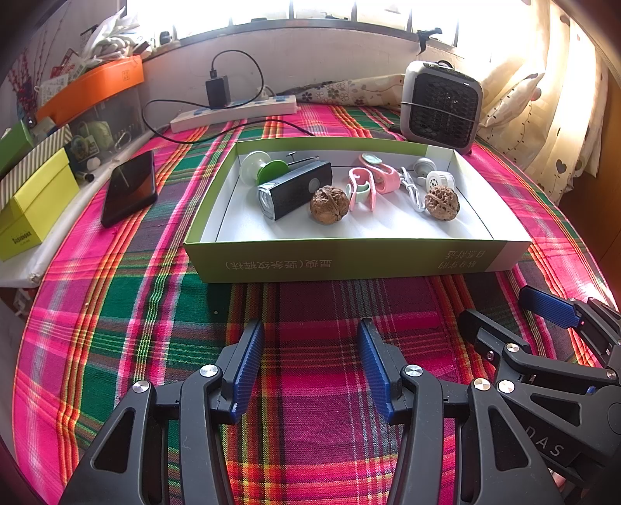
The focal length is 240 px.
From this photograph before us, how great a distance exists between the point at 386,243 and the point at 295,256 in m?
0.049

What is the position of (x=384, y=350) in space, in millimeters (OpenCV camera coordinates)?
(30, 35, 89)

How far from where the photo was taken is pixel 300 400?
103 mm

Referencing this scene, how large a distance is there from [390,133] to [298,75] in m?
0.288

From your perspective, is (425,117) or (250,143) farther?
(425,117)

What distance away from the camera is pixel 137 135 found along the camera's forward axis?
40.7cm

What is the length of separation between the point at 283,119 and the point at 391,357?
40.1 cm

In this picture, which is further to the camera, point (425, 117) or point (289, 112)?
point (289, 112)

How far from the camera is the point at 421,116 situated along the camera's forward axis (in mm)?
261

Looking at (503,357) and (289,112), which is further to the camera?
(289,112)

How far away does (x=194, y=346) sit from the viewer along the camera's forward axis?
12.0cm

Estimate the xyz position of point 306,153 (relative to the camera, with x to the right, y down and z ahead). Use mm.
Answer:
(-3, -110, 219)

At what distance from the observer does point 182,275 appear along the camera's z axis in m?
0.151

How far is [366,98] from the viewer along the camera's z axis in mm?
416

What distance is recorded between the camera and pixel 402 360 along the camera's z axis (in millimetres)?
83

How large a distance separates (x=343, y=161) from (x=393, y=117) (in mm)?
294

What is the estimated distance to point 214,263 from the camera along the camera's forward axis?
12.9 centimetres

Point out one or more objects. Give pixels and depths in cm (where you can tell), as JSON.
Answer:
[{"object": "grey heater", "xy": [442, 104], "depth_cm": 23.6}, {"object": "green reel", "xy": [255, 168], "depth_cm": 19.2}, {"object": "black light", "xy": [295, 190], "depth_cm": 17.7}, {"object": "white power strip", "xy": [233, 111], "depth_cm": 36.6}, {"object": "brown nut", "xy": [329, 204], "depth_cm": 16.3}, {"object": "yellow box", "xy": [35, 206]}]
